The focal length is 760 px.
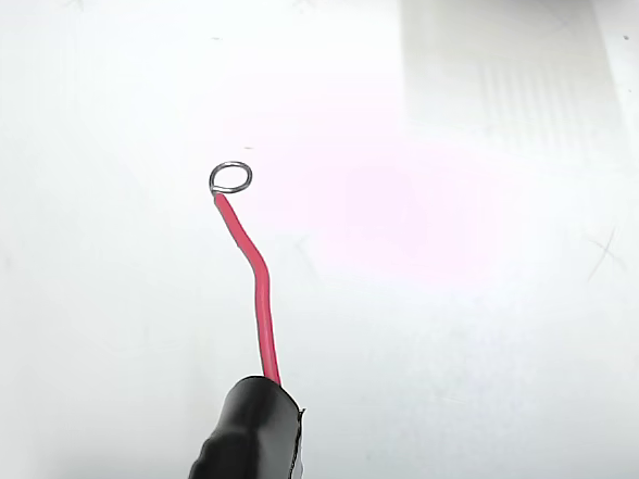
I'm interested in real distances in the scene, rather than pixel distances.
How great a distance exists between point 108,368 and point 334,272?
0.278 ft

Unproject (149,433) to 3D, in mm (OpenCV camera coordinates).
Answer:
(-56, 63, 232)

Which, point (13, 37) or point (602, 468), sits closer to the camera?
point (602, 468)

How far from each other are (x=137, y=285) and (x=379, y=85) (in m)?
0.120

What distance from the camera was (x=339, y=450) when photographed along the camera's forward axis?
0.228 m

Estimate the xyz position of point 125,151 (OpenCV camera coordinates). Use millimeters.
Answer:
(-75, -34, 280)

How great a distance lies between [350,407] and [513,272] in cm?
7.3

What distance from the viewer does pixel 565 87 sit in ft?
0.936

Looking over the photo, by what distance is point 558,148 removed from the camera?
27.3 cm

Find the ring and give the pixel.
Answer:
(230, 177)

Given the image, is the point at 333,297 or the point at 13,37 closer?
the point at 333,297

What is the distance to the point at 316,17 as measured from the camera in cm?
30.6

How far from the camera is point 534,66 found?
0.953 feet

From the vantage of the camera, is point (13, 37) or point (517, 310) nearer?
point (517, 310)

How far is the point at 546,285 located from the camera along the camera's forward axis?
9.79 inches

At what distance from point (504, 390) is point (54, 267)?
0.164 m

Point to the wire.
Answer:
(260, 294)

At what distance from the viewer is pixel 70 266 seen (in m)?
0.259

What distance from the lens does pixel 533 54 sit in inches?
11.54
